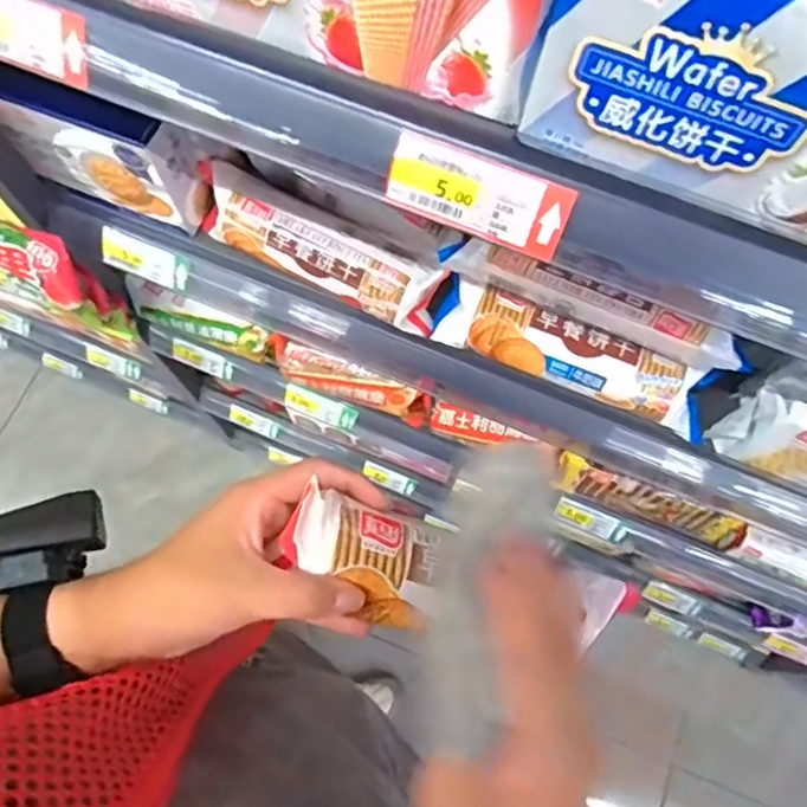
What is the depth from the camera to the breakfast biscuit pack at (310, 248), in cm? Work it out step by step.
Opposite edges: (200, 170), (437, 290)
Actual size parallel to the image plane ~ 22.7 cm
Size in the image = sqrt((437 - 200)**2 + (290 - 170)**2) = 266 px
Focal length ~ 670 px
Distance = focal length * actual size / size in the image = 670 * 22.7 / 266 = 57.2 cm
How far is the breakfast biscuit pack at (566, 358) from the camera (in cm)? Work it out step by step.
Opposite edges: (438, 323), (680, 416)
Actual size parallel to the image plane ~ 20.8 cm
Size in the image = sqrt((680 - 438)**2 + (416 - 323)**2) = 259 px
Distance = focal length * actual size / size in the image = 670 * 20.8 / 259 = 53.8 cm
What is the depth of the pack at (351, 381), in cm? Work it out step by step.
Opposite edges: (273, 353), (430, 414)
Actual size parallel to the image plane ~ 19.7 cm
Size in the image = sqrt((430 - 273)**2 + (414 - 353)**2) = 168 px
Distance = focal length * actual size / size in the image = 670 * 19.7 / 168 = 78.6 cm
